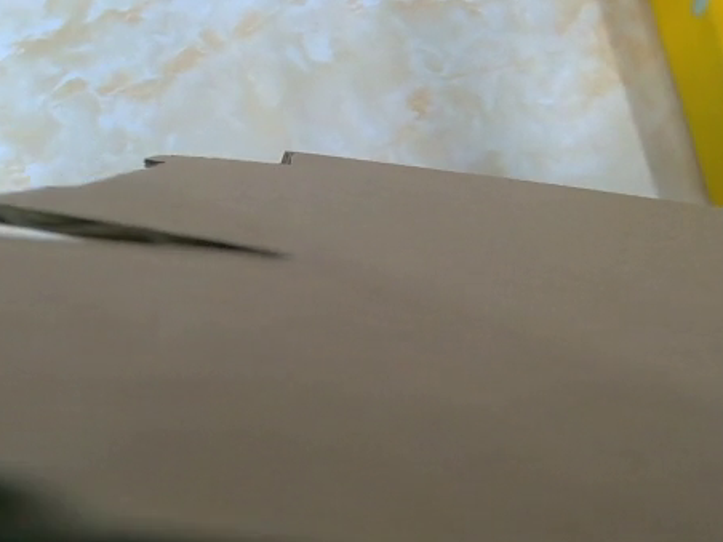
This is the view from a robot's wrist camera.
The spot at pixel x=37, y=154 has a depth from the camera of two hundred sixty-two millimetres.
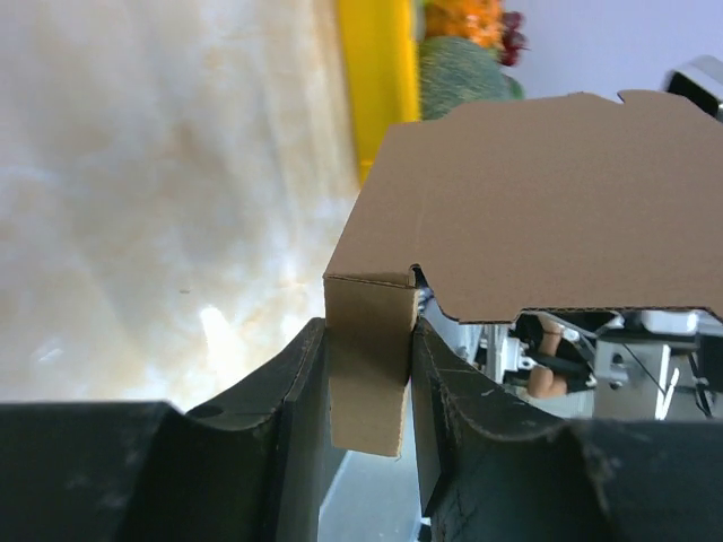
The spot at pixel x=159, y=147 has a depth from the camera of one hundred ninety-eight millimetres.
